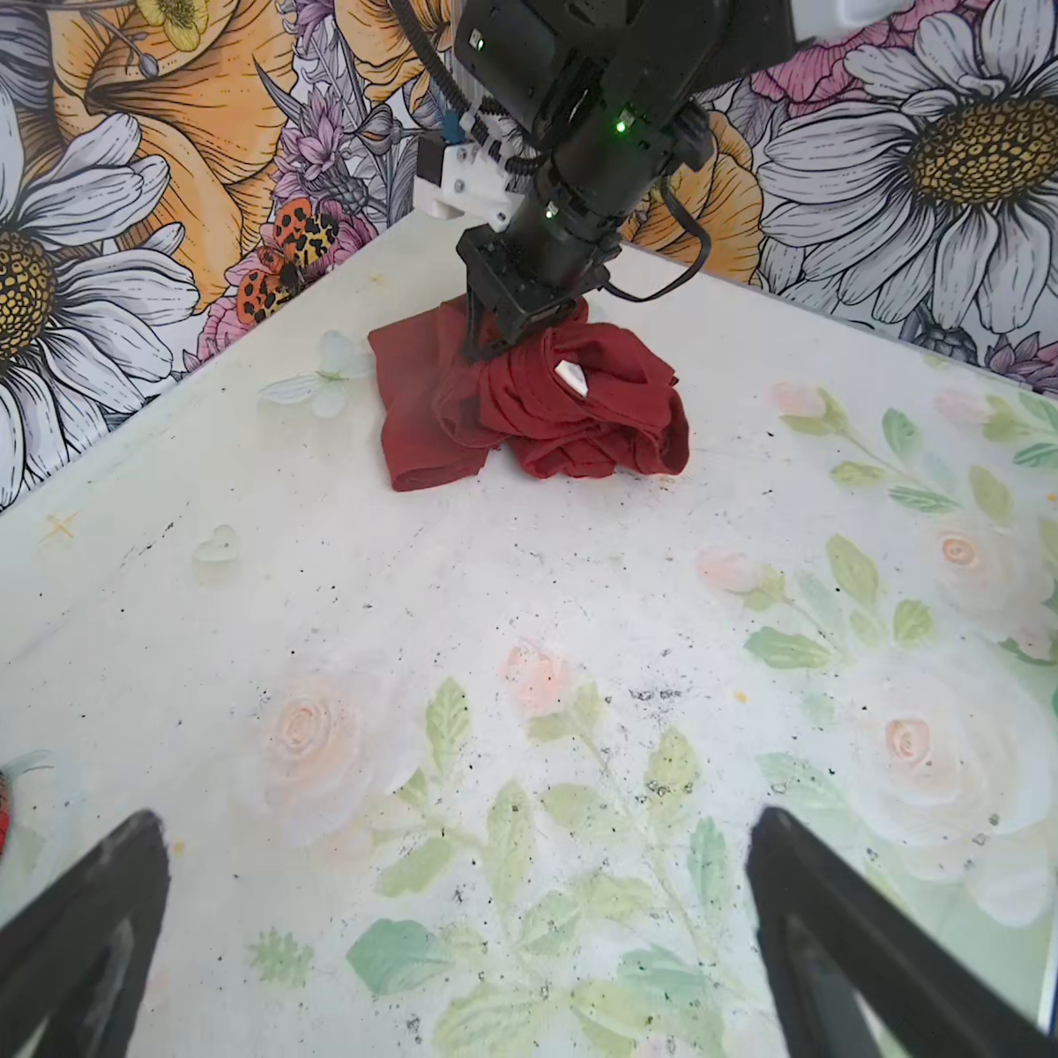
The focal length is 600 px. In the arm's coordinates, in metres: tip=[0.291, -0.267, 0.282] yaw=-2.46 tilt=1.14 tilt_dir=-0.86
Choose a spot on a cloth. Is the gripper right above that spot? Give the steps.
Cloth: pixel (579, 421)
Where the gripper would land: (491, 966)
Gap right in the image ≈ 0.080 m
Gap up in the image ≈ 0.306 m
Image right, in the arm's axes = (cos(yaw), sin(yaw)) = (cos(-2.46), sin(-2.46)) = (-0.777, -0.630)
Image up, in the arm's axes = (-sin(yaw), cos(yaw)) = (0.630, -0.777)
Move = gap right * image right + gap up * image up = 0.080 * (-0.777, -0.630) + 0.306 * (0.630, -0.777) = (0.131, -0.288) m
New position = tip + move = (0.291, -0.267) + (0.131, -0.288) = (0.422, -0.555) m
Distance to move = sqrt(0.131^2 + (-0.288)^2) = 0.316 m
Lined up (within 0.02 m)? 0.316 >= 0.02, so no
